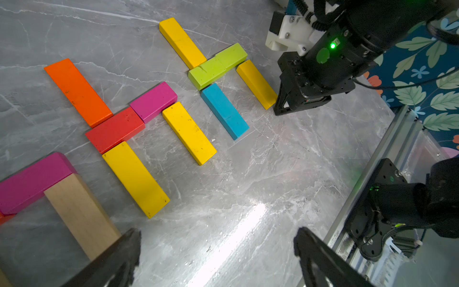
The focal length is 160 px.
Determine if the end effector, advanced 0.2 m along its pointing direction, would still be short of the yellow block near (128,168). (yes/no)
no
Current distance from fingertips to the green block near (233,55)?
approximately 0.281 m
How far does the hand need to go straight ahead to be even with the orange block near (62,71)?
approximately 0.157 m
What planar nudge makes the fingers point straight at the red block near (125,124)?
0.124 m to the left and 0.016 m up
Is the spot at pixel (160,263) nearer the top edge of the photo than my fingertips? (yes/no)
no
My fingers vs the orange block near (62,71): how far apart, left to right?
0.200 m to the left
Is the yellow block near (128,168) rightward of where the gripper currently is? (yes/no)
no
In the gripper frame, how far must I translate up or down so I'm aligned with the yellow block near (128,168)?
0.024 m down
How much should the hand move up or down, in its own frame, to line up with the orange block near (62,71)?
0.074 m up
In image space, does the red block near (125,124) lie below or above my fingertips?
above
